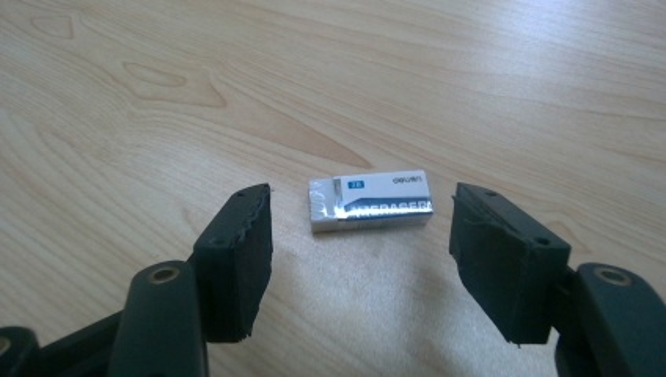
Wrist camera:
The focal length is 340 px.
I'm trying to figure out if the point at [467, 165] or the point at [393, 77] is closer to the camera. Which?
The point at [467, 165]
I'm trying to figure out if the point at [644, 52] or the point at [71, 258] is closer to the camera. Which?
The point at [71, 258]
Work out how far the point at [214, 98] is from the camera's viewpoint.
~156 millimetres
